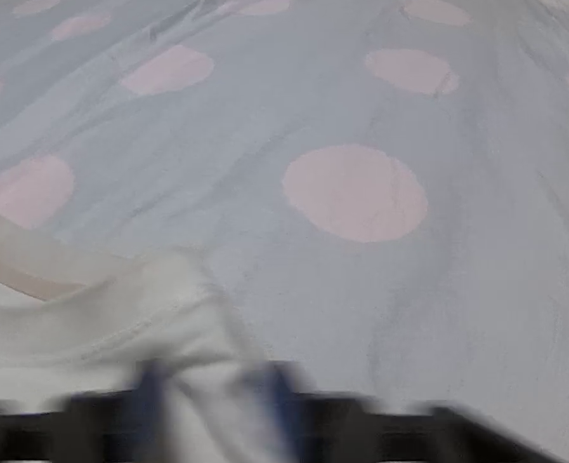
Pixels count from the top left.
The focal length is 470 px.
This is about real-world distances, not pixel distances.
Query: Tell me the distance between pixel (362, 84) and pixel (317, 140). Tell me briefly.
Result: Between pixel (362, 84) and pixel (317, 140), the distance is 73 mm.
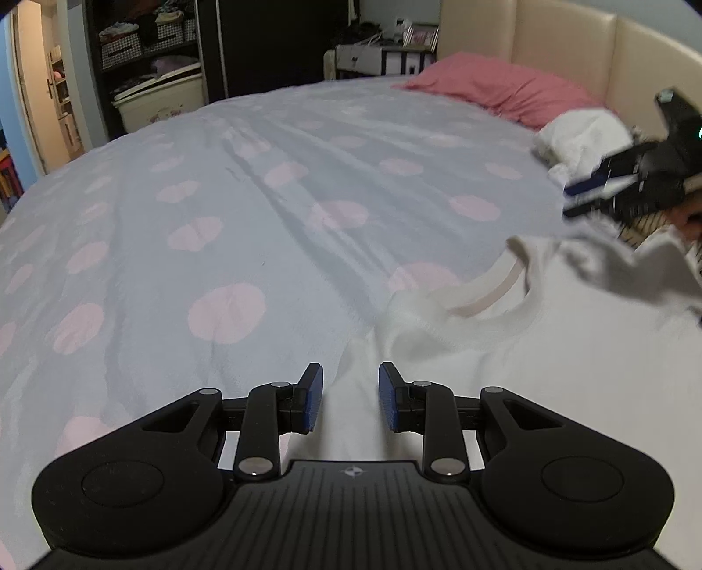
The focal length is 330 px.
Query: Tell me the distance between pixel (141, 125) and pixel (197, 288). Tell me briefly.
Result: Between pixel (141, 125) and pixel (197, 288), the distance is 1986 mm.
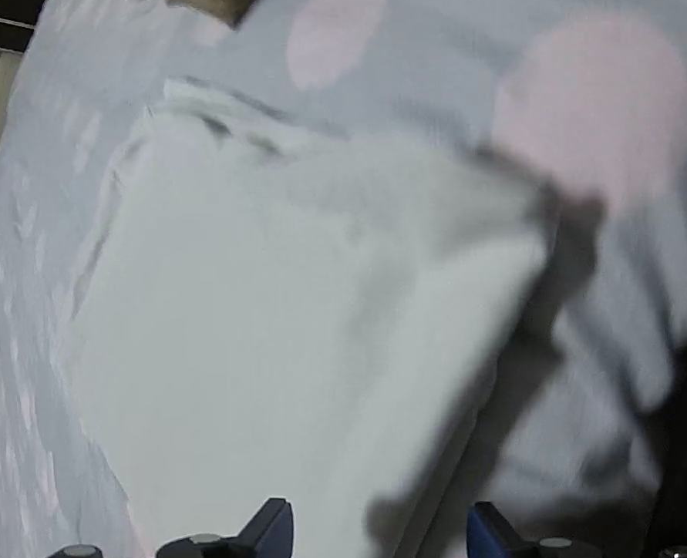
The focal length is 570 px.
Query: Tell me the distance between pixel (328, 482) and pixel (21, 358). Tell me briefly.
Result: Between pixel (328, 482) and pixel (21, 358), the distance is 663 mm.
